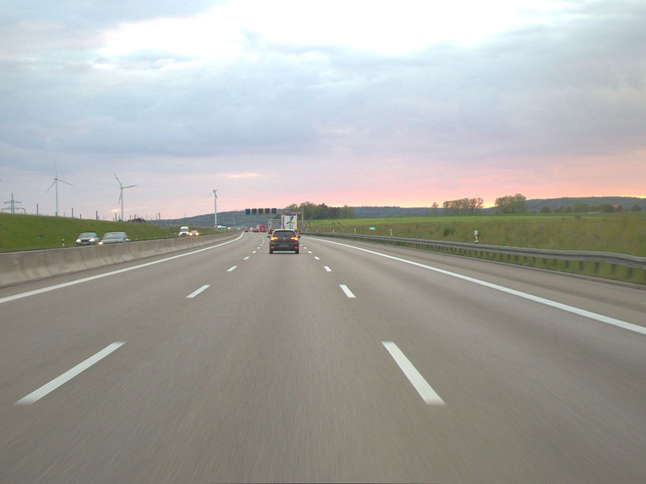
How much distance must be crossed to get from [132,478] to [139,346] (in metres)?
9.56

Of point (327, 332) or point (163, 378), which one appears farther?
point (327, 332)

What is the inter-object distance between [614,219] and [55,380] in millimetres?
44504

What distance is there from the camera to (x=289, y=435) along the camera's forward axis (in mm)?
10303

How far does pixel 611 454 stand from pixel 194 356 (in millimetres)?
8017

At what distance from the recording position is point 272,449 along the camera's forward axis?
9600mm

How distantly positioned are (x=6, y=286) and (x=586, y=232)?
31253mm

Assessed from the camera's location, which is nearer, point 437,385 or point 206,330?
point 437,385

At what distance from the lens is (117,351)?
17134mm

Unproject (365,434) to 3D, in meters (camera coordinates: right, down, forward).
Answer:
(0.31, 1.43, 10.32)

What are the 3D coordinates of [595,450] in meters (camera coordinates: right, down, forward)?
(1.88, 1.43, 9.57)

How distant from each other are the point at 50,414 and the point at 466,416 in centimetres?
342

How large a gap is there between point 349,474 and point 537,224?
206 feet

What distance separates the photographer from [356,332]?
20.2 metres

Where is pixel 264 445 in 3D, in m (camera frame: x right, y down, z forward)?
(-0.41, 1.42, 9.72)

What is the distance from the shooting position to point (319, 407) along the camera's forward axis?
12.0 meters

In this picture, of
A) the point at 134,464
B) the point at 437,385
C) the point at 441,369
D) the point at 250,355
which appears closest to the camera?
the point at 134,464

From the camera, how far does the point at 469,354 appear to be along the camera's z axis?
55.6 ft

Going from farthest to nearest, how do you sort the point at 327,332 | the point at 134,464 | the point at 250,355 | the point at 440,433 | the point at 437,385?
1. the point at 327,332
2. the point at 250,355
3. the point at 437,385
4. the point at 440,433
5. the point at 134,464

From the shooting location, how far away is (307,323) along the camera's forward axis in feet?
72.8

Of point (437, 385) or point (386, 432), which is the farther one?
point (437, 385)

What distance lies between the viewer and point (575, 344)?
60.2 feet

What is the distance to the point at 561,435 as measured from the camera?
33.9ft
